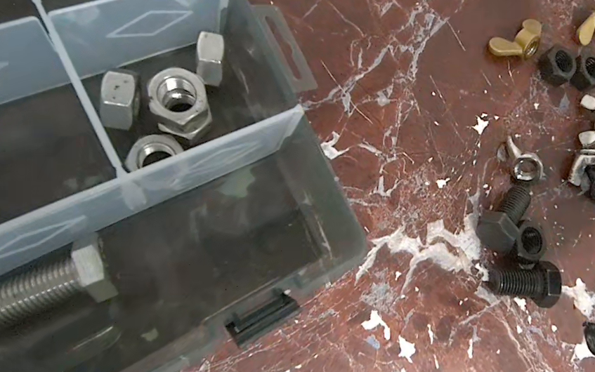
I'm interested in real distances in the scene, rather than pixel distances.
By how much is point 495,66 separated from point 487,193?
87mm

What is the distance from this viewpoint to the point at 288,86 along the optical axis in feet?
0.735

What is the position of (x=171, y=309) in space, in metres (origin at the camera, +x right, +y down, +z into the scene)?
(-0.055, 0.054, 0.240)

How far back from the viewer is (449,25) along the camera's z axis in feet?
1.005

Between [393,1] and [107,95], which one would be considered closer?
[107,95]

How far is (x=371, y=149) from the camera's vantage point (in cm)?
27.7

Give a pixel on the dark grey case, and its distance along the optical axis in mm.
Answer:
(315, 220), 260 mm

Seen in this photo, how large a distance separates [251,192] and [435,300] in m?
0.117

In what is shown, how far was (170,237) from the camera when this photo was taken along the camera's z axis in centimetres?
24.7

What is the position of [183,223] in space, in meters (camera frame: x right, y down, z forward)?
(-0.052, 0.017, 0.249)

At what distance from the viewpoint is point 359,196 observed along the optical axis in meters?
0.269

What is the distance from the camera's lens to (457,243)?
27.4cm

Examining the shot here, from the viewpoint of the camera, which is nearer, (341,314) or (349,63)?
(341,314)

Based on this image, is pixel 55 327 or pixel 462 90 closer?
pixel 55 327

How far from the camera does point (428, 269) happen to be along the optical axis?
0.267m

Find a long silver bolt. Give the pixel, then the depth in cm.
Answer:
(31, 288), 21.6 cm

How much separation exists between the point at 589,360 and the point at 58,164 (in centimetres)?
31.6

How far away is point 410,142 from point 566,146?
0.407ft

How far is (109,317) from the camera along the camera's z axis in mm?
235
